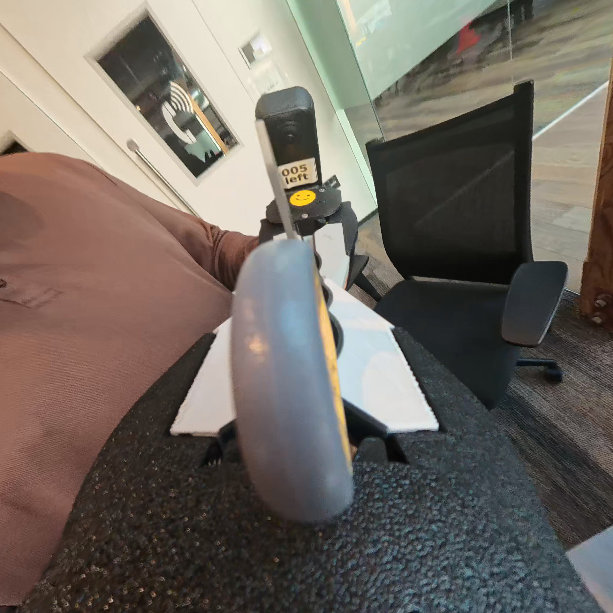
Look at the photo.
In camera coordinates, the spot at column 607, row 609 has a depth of 305 mm.
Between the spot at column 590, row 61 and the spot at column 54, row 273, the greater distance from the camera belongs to the spot at column 590, row 61.
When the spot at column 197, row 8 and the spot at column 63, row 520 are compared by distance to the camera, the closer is the spot at column 63, row 520.
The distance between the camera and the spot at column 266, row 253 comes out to 68 mm.
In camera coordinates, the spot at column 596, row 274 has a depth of 904 mm.
